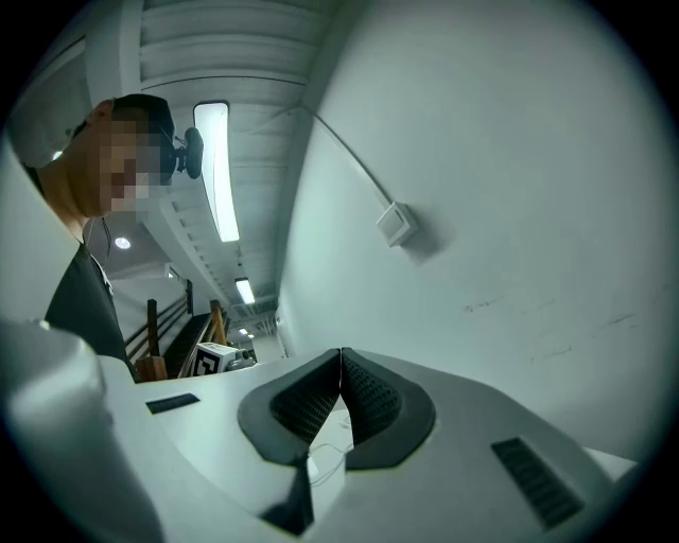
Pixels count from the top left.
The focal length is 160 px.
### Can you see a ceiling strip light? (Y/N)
Y

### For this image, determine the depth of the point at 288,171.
roughly 1.296 m

